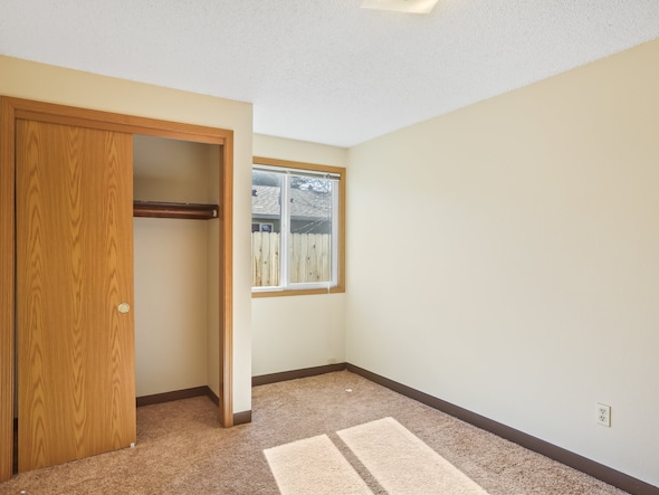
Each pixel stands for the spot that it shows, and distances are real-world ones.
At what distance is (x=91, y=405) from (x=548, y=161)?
133 inches

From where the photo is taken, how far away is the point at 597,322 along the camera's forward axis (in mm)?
2343

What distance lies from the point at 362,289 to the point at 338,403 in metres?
1.23

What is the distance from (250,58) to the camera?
2.31m

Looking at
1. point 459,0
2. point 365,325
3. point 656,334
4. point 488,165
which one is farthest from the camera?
point 365,325

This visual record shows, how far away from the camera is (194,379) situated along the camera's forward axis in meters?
3.63

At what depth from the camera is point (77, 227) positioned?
2.50 meters

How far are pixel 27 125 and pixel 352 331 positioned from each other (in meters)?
3.36

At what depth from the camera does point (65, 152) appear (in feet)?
8.08

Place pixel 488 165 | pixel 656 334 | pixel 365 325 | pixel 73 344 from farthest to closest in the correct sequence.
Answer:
pixel 365 325
pixel 488 165
pixel 73 344
pixel 656 334

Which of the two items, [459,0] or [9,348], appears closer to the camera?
[459,0]

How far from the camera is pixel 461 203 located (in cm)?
315

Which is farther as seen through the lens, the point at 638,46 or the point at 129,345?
the point at 129,345

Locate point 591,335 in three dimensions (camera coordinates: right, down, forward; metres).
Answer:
(1.57, 0.53, 2.37)

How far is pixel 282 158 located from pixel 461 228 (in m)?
1.94

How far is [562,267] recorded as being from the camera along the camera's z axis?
2500 millimetres

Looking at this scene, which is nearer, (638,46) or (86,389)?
(638,46)

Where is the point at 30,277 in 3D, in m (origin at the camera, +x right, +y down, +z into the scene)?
(-1.83, 0.18, 2.39)

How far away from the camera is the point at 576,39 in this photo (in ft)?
6.81

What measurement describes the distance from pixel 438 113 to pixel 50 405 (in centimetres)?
347

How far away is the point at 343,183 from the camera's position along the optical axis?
14.6 feet

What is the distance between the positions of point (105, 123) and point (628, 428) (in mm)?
3645

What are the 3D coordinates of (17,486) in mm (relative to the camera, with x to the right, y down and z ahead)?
(-1753, 1341, 2214)
